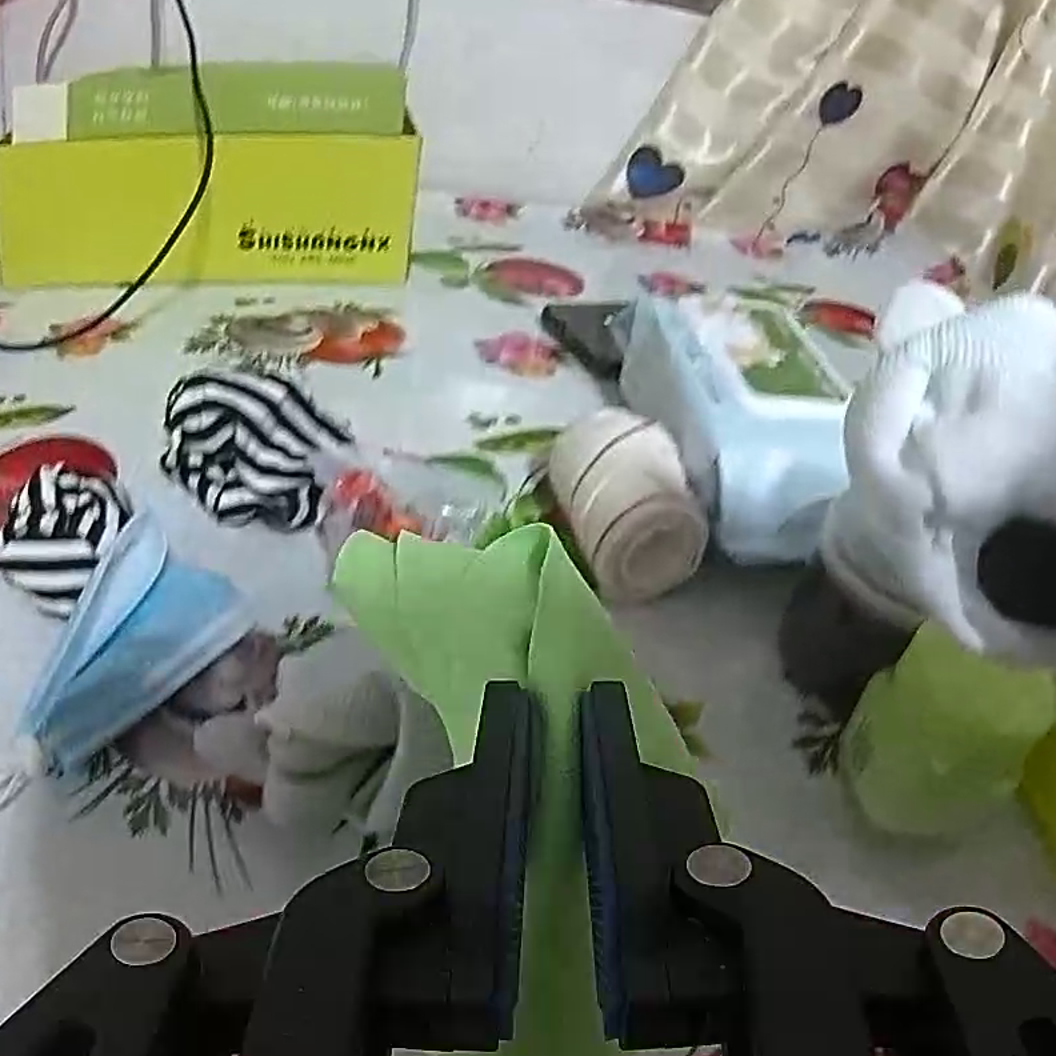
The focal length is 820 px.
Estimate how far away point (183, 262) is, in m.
0.451
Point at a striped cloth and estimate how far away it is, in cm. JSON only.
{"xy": [242, 438], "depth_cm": 28.1}
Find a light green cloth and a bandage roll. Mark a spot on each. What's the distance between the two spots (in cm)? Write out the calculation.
Light green cloth: at (456, 618), depth: about 14.4 cm
Bandage roll: at (642, 534), depth: about 28.2 cm
Gap across the image: about 5.0 cm
Depth gap = 28.2 - 14.4 = 13.8 cm
Total distance = sqrt(gap across the image^2 + depth gap^2) = sqrt(5.0^2 + 13.8^2) = 14.7 cm
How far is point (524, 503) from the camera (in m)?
0.339
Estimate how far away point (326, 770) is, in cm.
19.1
